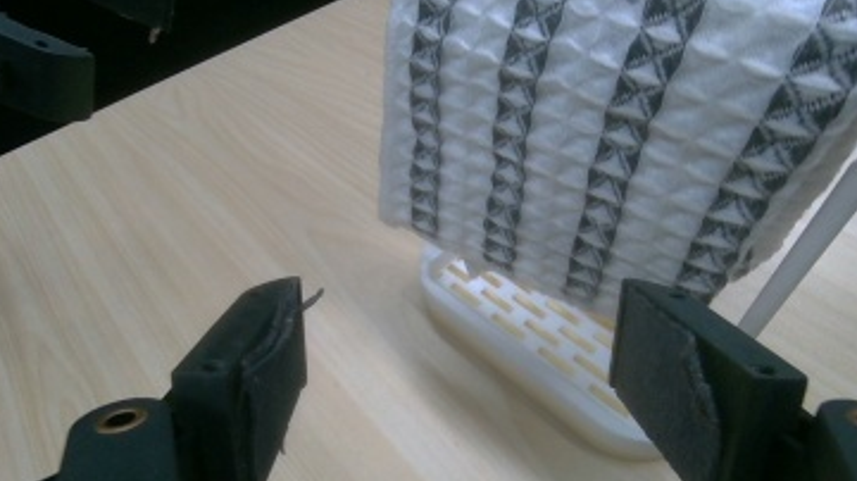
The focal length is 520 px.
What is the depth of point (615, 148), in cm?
15.3
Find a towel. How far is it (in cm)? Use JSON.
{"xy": [627, 127], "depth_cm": 14.6}
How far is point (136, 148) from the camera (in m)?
0.44
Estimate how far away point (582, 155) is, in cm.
16.2
